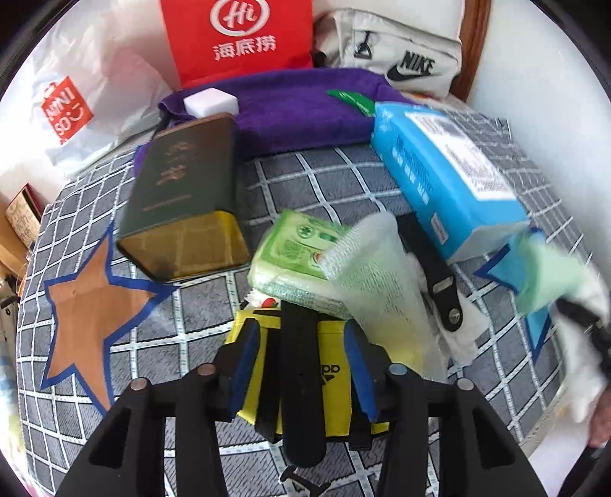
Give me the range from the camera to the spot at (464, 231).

about 12.5cm

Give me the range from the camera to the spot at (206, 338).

about 13.6cm

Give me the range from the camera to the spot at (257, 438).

about 10.7cm

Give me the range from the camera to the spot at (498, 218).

about 11.6cm

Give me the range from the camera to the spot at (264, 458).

about 10.1cm

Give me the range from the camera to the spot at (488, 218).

about 11.6cm

